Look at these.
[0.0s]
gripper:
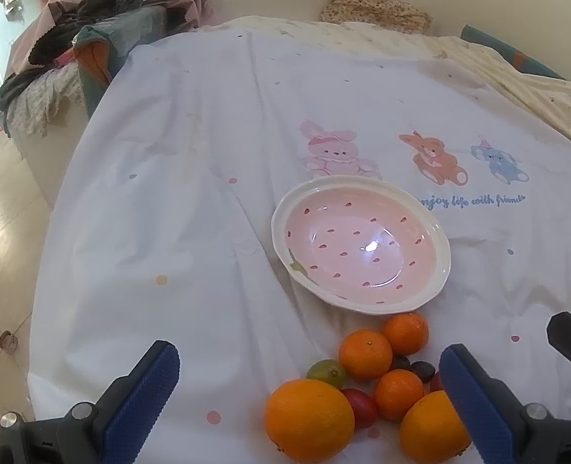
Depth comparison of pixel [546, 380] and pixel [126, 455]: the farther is pixel [546, 380].
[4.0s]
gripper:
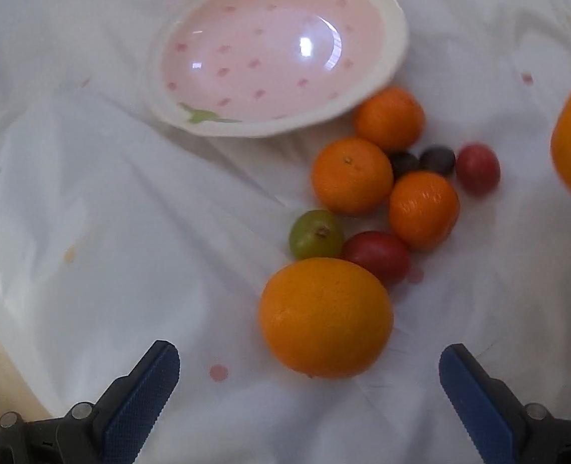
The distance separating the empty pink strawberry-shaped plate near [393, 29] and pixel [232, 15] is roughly 5 in.
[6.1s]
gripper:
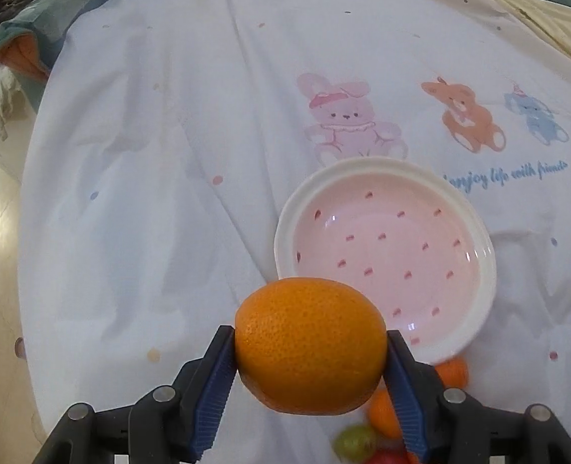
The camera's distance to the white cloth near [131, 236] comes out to 10 in.
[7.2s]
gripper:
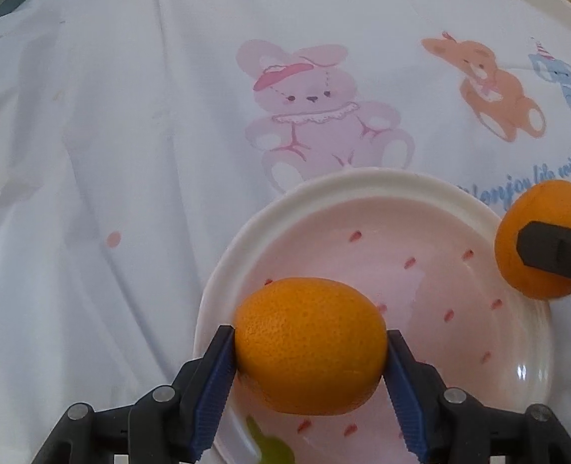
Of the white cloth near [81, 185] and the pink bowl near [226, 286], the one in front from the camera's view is the pink bowl.
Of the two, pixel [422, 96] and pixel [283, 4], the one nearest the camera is pixel [422, 96].
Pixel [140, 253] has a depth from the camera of 7 in.
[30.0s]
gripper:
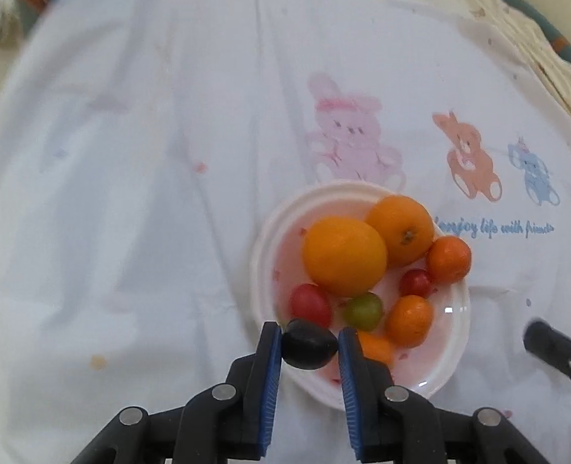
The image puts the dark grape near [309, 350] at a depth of 4 in.
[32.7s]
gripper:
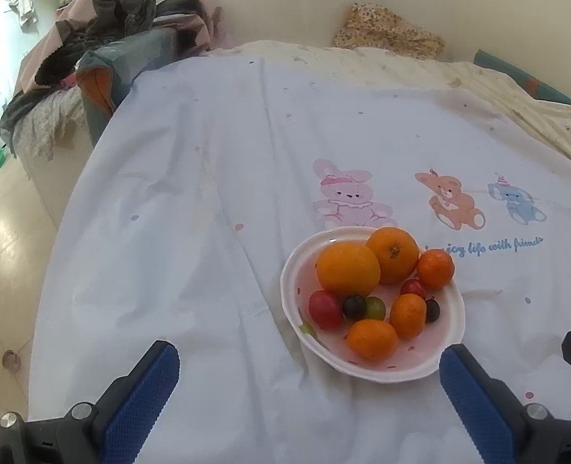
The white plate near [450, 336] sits 10 in from the camera.
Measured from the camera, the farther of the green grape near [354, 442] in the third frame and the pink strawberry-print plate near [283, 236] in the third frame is the pink strawberry-print plate.
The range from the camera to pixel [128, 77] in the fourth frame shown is 8 in.
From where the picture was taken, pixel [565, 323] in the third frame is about 9 in away.
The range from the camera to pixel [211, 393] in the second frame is 6 in.
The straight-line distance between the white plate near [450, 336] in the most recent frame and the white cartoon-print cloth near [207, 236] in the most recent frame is 11 in.
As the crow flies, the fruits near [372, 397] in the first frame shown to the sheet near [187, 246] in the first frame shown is 8 in.
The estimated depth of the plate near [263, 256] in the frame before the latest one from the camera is 9 in.
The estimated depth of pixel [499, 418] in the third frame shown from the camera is 2 in.
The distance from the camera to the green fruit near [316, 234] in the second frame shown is 6 in.
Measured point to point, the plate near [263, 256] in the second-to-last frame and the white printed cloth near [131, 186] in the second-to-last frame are 5 in apart.
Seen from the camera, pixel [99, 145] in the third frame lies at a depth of 12 in.
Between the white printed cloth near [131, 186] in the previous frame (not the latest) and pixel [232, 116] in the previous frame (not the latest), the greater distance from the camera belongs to pixel [232, 116] in the previous frame (not the latest).
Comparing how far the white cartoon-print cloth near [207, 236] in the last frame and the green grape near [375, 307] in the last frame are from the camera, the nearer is the green grape.
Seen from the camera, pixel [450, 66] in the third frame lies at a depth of 15 in.
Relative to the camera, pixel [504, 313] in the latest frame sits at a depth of 11 in.
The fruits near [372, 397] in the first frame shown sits 8 in from the camera.
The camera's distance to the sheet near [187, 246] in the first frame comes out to 11 in.
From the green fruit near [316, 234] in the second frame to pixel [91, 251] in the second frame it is 6 in.
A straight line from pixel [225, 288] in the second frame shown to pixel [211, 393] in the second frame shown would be 2 in long.
